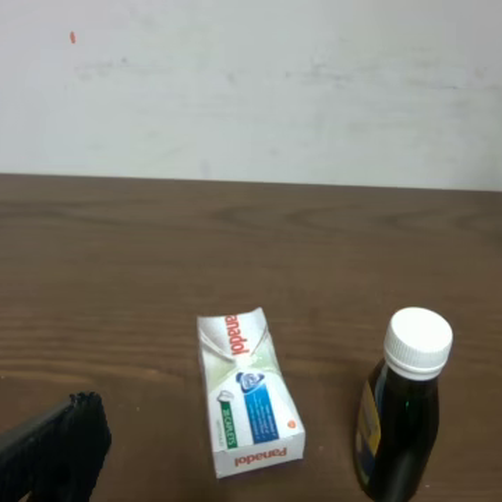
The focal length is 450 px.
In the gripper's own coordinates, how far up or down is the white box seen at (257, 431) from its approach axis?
It's 12.5 centimeters down.
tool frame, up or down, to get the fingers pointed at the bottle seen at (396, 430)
The gripper should go down.
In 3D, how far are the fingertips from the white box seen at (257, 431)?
Distance is 16.8 centimeters.
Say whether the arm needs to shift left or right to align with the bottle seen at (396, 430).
Easy: right.
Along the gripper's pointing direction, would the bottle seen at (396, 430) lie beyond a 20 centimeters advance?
No
